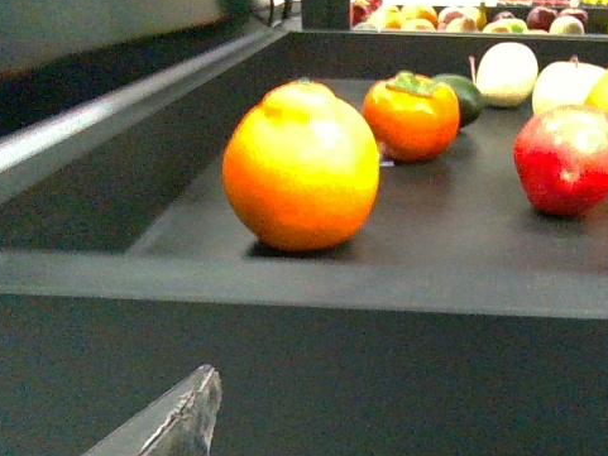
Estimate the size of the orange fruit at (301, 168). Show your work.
Physical size: about 8.4 cm
Opposite edges: (246, 113), (359, 225)
Size in pixels = sqrt((359 - 246)^2 + (225 - 113)^2) = 159 px
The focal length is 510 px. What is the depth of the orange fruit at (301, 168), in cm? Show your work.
Depth = focal length * physical size / size in pixels = 510 * 8.4 / 159 = 26.9 cm
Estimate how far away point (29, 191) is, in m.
0.206
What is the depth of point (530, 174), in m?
0.338
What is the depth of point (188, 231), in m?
0.305
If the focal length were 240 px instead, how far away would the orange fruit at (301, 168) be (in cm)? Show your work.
Depth = focal length * physical size / size in pixels = 240 * 8.4 / 159 = 12.7 cm
